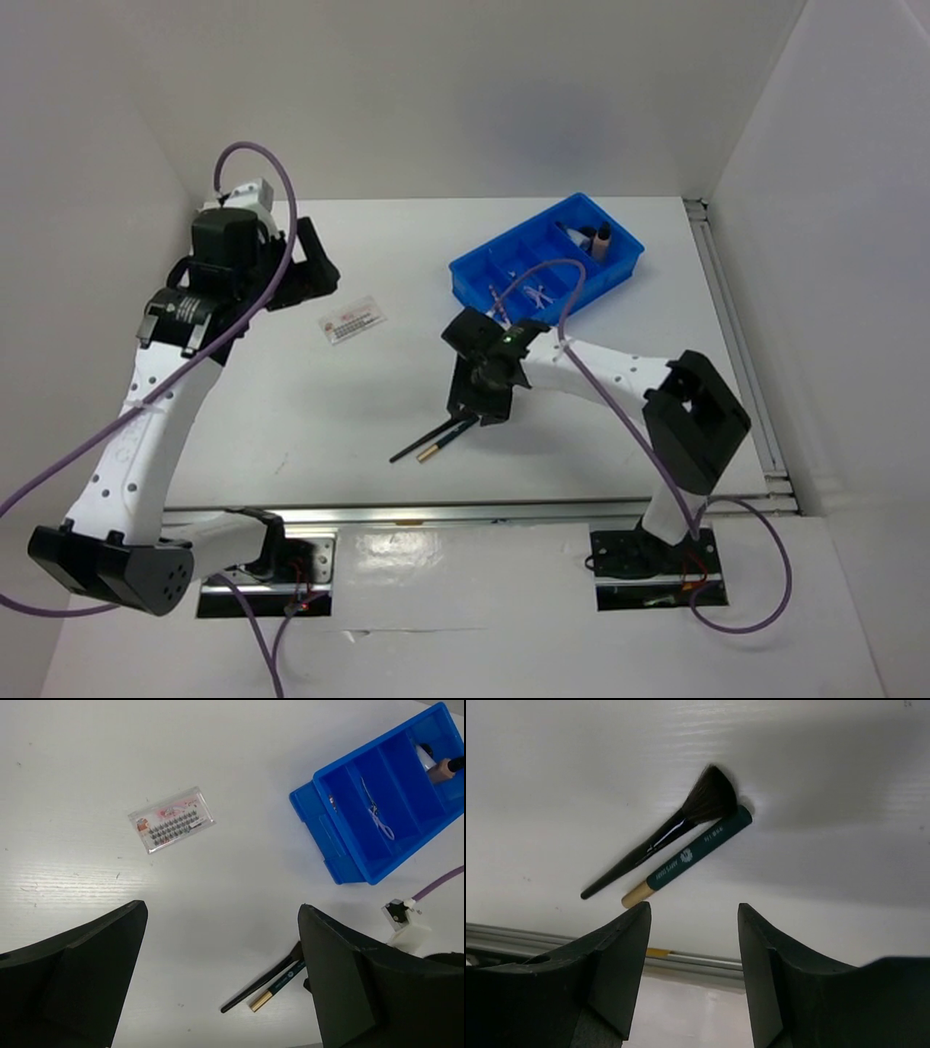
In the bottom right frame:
How far does the arm still need to advance before the fingertips are even with the black brush at (x=662, y=838) in centimeters? Number only.
Answer:
5.7
How far does the hand have to reach forward to get level with the metal rail at (x=698, y=957) in centimeters? Number only.
Answer:
3.3
The gripper must shift which way to line up with the black brush at (x=662, y=838), left or right?
Answer:
left
